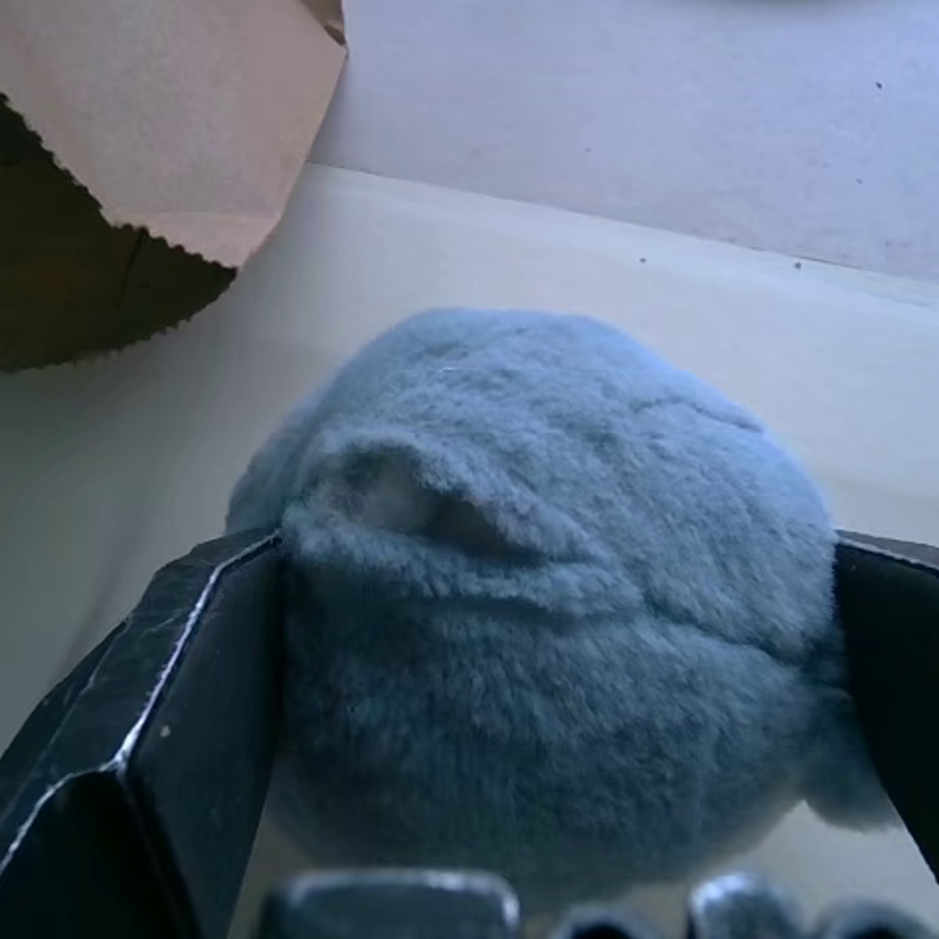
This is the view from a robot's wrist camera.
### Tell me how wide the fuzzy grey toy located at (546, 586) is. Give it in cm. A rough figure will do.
6

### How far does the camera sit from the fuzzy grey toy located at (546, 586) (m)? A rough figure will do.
0.08

